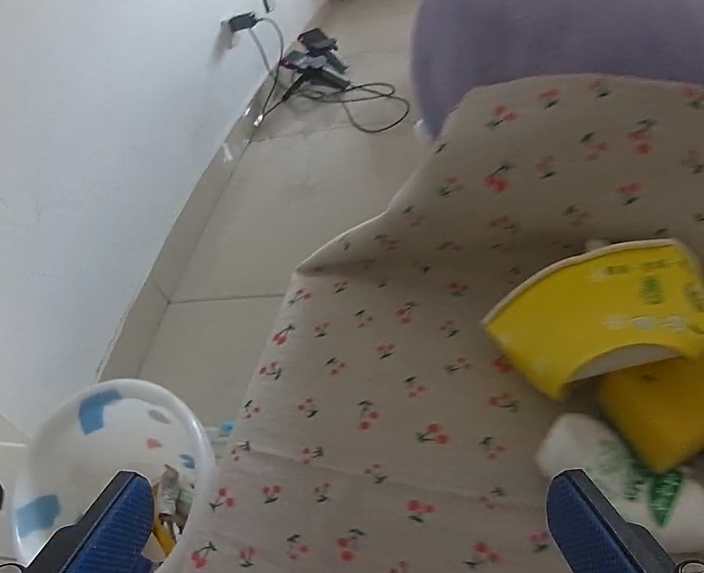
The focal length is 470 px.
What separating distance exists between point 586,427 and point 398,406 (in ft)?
0.36

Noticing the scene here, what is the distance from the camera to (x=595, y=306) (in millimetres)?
211

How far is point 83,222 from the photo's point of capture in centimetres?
65.9

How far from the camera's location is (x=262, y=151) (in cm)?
120.6

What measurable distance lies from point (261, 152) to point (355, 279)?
3.115ft

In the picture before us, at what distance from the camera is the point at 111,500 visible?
3.26 inches

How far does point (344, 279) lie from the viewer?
351mm

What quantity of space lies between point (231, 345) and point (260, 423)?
50.1 cm

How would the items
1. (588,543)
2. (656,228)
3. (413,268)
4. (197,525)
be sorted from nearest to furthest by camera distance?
(588,543) < (656,228) < (197,525) < (413,268)

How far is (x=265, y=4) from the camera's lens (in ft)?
4.53

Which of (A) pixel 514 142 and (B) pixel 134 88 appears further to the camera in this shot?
(B) pixel 134 88

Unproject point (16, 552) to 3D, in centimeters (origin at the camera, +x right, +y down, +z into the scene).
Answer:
(-25.2, 18.8, 24.5)

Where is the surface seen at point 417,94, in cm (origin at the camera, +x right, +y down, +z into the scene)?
(4.6, -13.7, 31.7)

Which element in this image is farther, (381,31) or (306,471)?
(381,31)

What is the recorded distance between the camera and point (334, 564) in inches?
8.51

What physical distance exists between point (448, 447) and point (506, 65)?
0.23m

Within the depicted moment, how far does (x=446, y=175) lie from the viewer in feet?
0.89

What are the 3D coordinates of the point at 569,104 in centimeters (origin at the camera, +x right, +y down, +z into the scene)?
(11.8, -10.3, 22.8)

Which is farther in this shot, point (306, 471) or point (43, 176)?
point (43, 176)

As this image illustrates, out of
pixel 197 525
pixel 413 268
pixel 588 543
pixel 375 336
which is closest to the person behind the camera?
pixel 588 543

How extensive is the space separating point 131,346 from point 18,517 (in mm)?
496

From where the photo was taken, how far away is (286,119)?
131.1 centimetres

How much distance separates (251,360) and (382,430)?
504 millimetres
